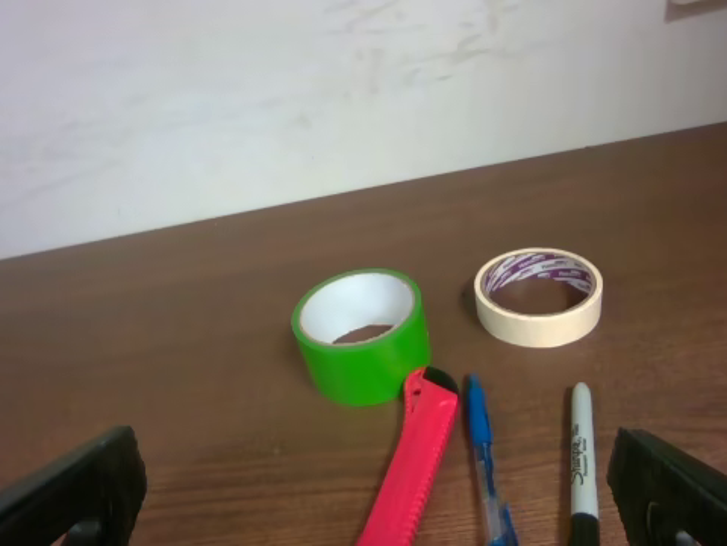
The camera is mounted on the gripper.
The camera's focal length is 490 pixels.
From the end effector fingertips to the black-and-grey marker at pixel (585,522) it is 18.4 cm.
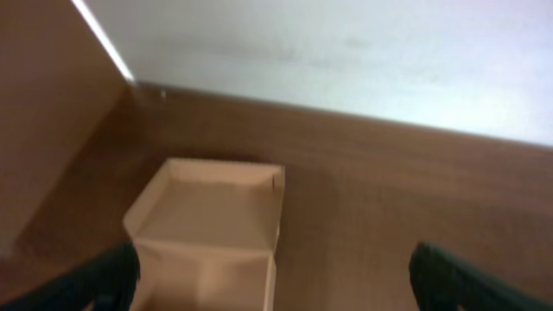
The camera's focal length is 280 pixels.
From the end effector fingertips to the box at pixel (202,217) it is 43.4 cm.
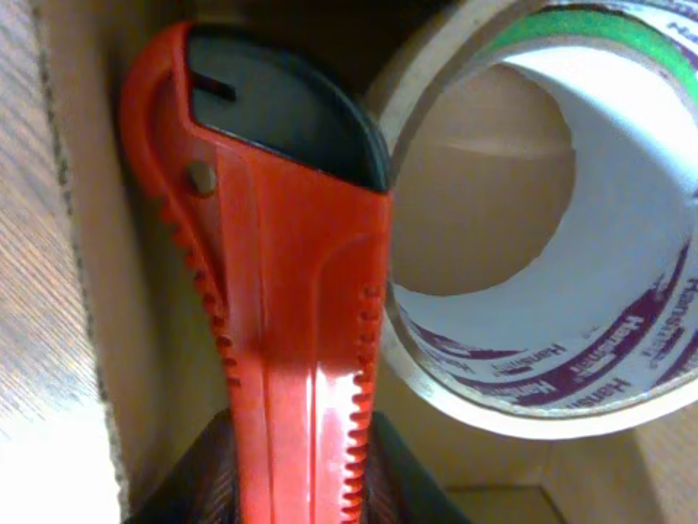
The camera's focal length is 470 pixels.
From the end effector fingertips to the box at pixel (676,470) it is 20.0 cm.
